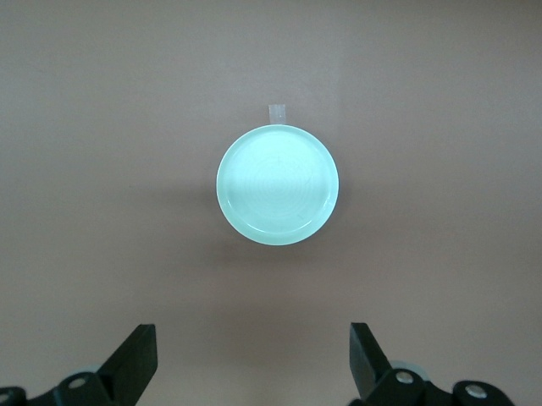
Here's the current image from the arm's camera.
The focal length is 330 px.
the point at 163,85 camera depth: 0.47 m
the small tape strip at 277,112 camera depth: 0.49 m
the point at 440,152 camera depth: 0.50 m
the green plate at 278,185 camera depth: 0.51 m
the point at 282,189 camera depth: 0.51 m
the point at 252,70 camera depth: 0.47 m
